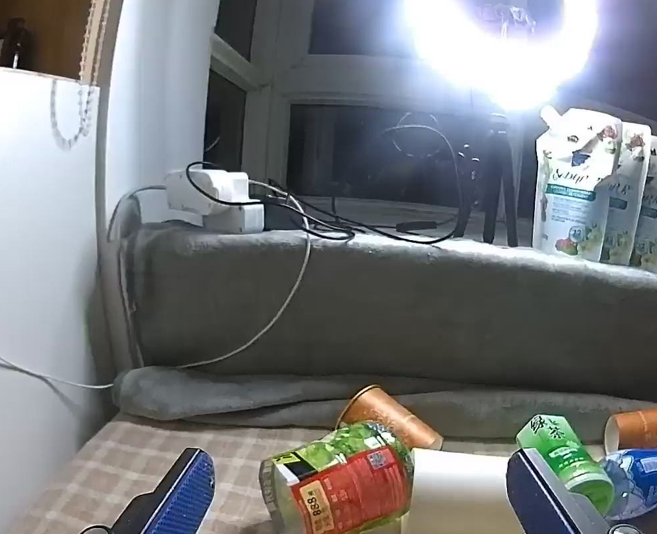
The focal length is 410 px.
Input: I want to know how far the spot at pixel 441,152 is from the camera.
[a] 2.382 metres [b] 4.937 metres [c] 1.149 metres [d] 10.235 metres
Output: [c]
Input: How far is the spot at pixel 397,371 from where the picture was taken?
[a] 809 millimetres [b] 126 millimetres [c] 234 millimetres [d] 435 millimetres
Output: [d]
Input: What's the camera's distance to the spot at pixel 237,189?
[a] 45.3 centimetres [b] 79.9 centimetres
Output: [a]
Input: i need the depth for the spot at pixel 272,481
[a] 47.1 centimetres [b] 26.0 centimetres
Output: [b]
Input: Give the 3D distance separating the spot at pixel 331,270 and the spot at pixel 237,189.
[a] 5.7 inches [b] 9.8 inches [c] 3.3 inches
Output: [a]
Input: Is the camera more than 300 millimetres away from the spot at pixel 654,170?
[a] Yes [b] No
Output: [a]
